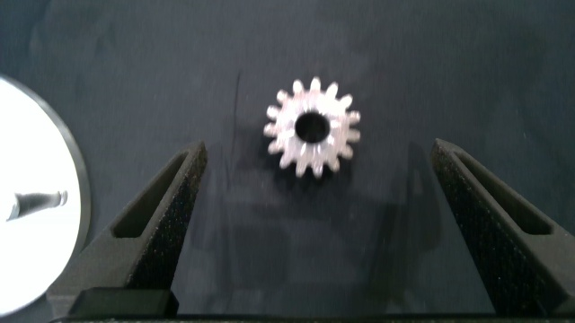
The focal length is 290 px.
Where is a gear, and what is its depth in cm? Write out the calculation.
Pixel: (312, 127)
Edge pixels: (273, 120), (359, 136)
Apparent span = sqrt((359 - 273)^2 + (136 - 120)^2) = 87 px
Actual span: about 3.9 cm
Depth = focal length * actual span / apparent span = 290 * 3.9 / 87 = 13.0 cm
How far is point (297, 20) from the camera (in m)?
0.145
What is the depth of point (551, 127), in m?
0.147
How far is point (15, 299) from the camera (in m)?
0.160
